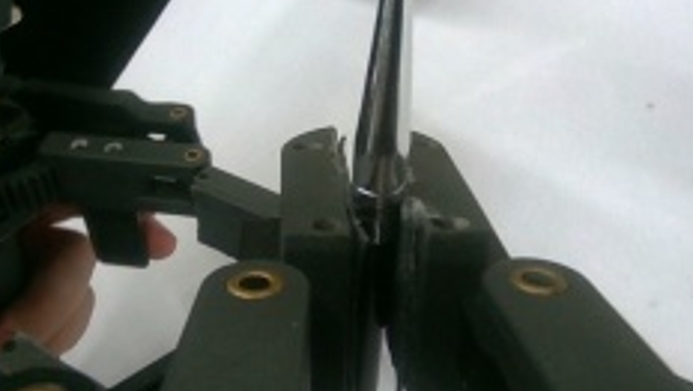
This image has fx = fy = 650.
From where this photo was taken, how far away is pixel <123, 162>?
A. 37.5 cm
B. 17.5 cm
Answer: B
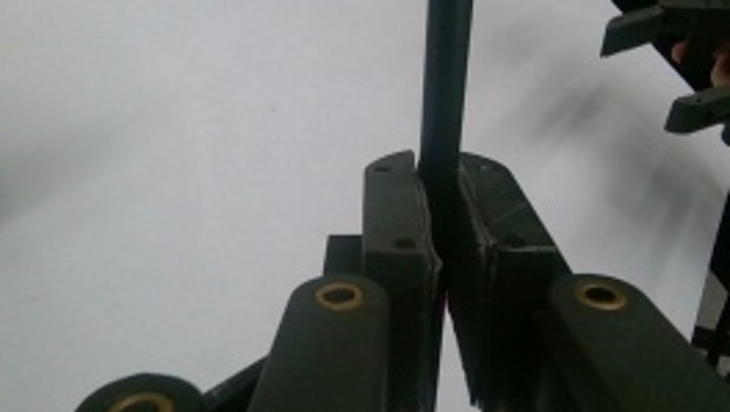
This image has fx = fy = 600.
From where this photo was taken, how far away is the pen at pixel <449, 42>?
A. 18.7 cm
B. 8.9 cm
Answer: B
